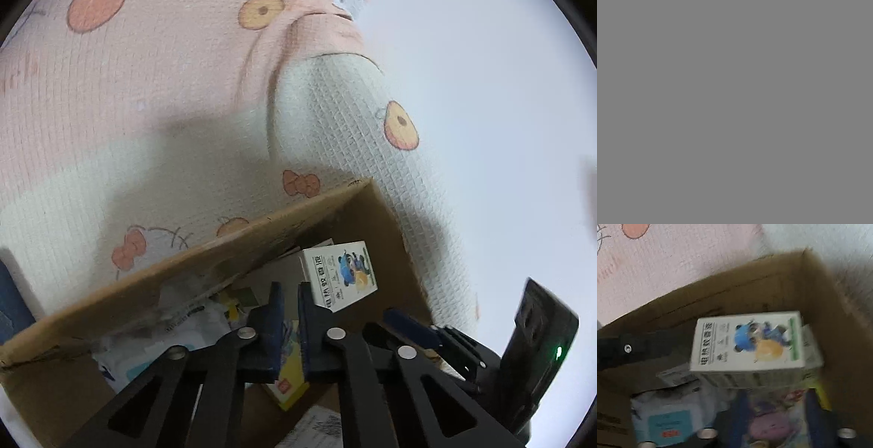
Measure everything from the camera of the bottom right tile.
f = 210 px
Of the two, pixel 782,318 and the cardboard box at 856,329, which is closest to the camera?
the cardboard box at 856,329
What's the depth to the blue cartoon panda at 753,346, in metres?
around 0.153 m
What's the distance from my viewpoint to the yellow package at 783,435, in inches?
around 9.2 in
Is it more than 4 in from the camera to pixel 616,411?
yep
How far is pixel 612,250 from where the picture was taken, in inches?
around 14.2 in
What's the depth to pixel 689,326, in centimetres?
around 20.4 cm
